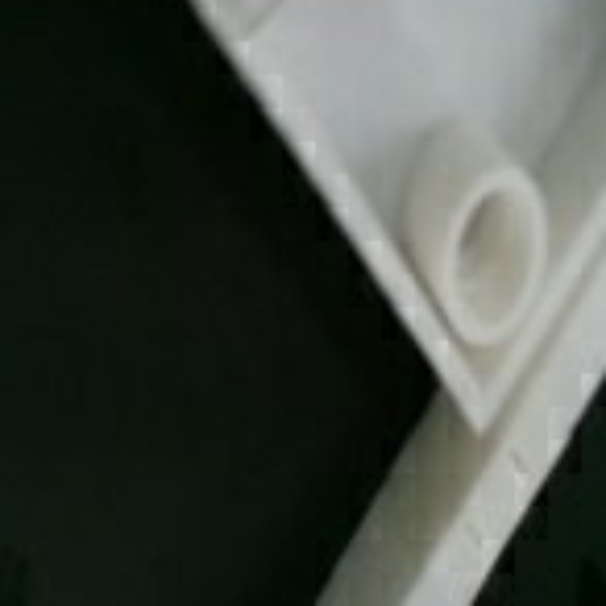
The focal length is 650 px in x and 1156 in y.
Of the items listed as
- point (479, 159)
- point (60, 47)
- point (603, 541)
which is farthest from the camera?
point (603, 541)

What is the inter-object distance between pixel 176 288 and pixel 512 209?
10.5 centimetres

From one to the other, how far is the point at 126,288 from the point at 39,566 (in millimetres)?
65

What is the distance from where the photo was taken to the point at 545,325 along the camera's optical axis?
21.3cm

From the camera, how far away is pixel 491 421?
225mm

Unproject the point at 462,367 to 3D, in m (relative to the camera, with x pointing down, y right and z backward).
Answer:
(0.011, 0.050, -0.211)

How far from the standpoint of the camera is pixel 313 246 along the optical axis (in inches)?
8.50

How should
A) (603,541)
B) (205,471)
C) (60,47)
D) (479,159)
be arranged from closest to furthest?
(60,47) < (479,159) < (205,471) < (603,541)

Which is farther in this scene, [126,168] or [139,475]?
[139,475]

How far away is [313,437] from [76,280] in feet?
0.290

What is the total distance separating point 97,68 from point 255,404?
0.273 ft

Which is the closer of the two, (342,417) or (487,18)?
(487,18)

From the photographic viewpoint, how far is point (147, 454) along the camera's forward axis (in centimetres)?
21.9

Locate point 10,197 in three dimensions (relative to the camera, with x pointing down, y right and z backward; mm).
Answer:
(-17, -85, -184)

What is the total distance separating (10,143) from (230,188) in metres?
0.064

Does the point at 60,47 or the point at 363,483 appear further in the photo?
the point at 363,483

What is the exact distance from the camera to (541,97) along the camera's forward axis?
0.224 m

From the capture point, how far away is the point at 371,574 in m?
0.241

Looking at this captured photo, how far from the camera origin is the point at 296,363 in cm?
22.6

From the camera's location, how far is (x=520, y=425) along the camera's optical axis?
22.1cm

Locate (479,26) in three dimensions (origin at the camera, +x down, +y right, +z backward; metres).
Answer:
(-0.049, 0.056, -0.212)

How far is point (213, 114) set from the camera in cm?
19.5

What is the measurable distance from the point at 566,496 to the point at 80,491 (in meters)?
0.192
